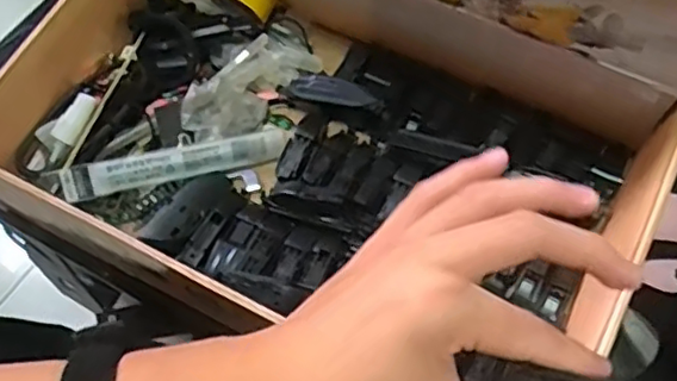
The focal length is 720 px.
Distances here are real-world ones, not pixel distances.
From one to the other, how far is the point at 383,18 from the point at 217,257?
225mm

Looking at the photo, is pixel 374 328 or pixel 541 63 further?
pixel 541 63

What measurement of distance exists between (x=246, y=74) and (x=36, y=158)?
0.171 m

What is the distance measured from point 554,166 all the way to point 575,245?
0.281 meters

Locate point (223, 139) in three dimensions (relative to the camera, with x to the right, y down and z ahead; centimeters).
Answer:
(-8.8, -3.9, 54.8)

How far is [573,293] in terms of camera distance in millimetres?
481

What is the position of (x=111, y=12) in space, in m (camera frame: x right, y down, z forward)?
(-0.177, -0.139, 0.560)

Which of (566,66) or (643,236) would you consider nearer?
(643,236)

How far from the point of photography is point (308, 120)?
22.13 inches

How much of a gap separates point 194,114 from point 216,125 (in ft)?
0.061

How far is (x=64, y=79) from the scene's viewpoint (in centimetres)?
53.8

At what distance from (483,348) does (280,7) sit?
17.21 inches

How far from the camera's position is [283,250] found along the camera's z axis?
49.8cm

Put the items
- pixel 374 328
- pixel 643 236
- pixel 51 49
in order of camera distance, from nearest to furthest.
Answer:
pixel 374 328 < pixel 643 236 < pixel 51 49

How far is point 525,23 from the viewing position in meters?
0.470

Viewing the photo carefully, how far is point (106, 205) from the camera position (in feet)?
1.729

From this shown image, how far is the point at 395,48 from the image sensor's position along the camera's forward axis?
56.7 centimetres

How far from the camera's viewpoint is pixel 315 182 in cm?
51.9

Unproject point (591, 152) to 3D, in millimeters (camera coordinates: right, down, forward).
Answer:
(191, -28, 542)

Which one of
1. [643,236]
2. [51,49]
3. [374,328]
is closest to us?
[374,328]

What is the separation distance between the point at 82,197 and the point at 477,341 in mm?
355

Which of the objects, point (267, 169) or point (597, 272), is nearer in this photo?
point (597, 272)

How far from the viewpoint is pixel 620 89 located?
564 millimetres
